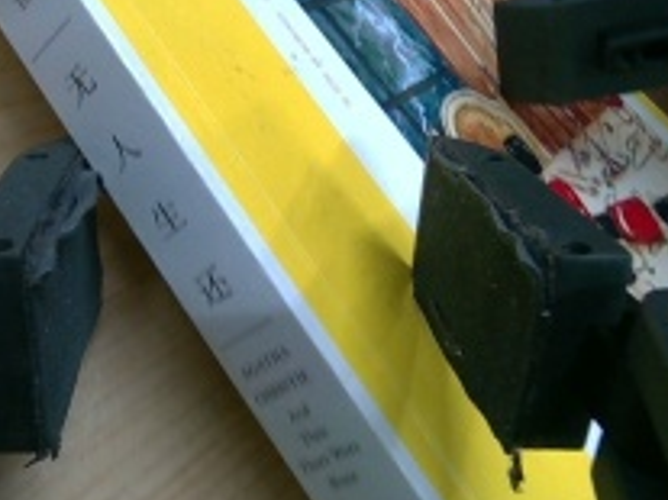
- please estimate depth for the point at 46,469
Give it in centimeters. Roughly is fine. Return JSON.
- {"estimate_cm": 9}
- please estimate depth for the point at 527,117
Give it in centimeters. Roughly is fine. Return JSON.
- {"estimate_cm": 16}
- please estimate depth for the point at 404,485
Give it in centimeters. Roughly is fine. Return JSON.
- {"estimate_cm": 9}
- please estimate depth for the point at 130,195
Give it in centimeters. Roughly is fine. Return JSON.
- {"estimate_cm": 9}
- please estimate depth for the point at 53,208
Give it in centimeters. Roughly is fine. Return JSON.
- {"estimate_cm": 7}
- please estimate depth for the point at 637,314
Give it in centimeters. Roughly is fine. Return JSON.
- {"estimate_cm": 7}
